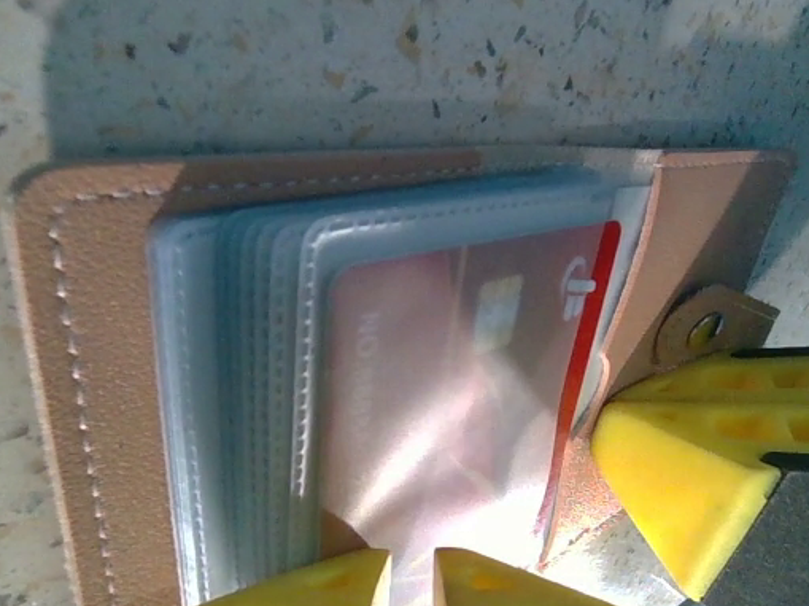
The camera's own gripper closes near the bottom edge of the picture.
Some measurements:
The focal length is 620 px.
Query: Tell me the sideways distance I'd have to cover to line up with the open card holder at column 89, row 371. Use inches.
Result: 1.3 to the left
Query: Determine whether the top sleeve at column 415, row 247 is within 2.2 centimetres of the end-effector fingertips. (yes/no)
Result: No.
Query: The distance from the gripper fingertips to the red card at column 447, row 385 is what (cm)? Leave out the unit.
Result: 3.2
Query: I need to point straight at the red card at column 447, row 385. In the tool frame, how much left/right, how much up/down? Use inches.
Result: 0.2 to the right; 1.2 up
